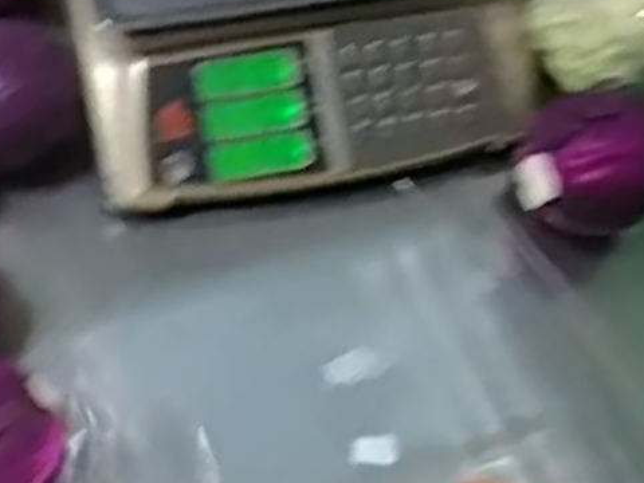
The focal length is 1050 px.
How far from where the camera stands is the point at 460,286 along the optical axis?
2.305 ft

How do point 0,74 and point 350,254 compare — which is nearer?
point 0,74

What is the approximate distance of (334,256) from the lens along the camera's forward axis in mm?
714

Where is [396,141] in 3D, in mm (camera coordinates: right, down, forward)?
(49, -68, 723)

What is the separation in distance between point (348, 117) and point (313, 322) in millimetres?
139

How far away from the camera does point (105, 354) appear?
0.687 metres

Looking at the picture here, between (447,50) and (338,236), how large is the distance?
0.145 m

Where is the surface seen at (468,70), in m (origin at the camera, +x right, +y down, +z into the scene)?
(0.099, -0.117, 0.736)

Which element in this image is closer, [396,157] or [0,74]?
[0,74]

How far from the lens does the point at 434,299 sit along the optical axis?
2.294 feet

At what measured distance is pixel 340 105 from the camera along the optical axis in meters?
0.711

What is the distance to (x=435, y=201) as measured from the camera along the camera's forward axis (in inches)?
28.74

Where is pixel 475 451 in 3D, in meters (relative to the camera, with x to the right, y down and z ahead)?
(0.091, 0.127, 0.657)

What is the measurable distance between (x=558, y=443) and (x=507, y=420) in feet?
0.107

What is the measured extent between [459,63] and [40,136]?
28.5 centimetres

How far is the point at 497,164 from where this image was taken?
2.437 feet

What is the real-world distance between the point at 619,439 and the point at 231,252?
270 mm

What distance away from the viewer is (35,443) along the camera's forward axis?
57.2 cm

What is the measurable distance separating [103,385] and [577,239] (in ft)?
1.057

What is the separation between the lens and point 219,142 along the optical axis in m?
0.699

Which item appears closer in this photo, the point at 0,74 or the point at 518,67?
the point at 0,74
